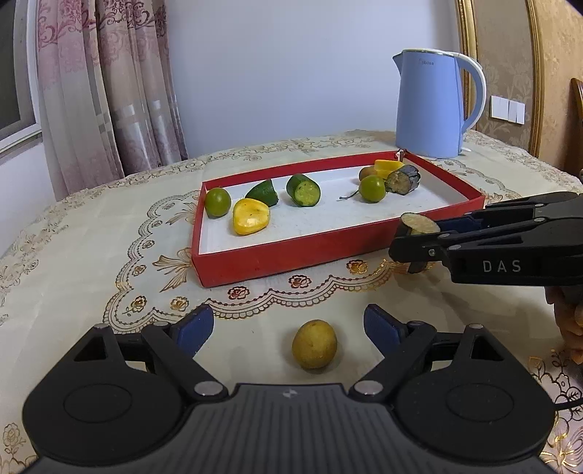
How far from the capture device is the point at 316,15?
0.868 metres

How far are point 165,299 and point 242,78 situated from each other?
3.796ft

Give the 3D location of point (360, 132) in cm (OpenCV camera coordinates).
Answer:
(19.1, -29.6, 67.4)

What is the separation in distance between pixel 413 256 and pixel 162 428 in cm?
17.6

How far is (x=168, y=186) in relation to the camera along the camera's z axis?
0.457 meters

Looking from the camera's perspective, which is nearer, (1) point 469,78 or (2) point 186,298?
(2) point 186,298

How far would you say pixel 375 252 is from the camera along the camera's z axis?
0.249 metres

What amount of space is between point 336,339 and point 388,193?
9.78 inches

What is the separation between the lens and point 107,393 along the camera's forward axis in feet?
0.162

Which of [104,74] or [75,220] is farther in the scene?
[104,74]

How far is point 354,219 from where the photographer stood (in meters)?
0.297

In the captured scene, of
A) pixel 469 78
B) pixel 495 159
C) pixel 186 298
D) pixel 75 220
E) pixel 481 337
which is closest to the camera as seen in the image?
pixel 481 337

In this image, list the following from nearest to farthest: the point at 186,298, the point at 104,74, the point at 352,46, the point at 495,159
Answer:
the point at 186,298 < the point at 495,159 < the point at 104,74 < the point at 352,46

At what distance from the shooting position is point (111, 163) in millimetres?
733

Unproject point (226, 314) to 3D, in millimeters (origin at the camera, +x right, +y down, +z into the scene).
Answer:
(-49, 56, 204)

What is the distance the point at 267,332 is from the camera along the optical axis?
0.613 ft

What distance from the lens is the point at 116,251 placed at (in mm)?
295

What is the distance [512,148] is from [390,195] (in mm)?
622

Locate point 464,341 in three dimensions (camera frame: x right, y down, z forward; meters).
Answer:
(0.057, 0.032, 0.071)

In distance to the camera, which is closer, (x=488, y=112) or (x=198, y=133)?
(x=488, y=112)

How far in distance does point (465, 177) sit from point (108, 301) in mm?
537

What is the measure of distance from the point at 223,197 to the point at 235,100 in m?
1.010

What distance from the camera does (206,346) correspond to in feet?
0.586
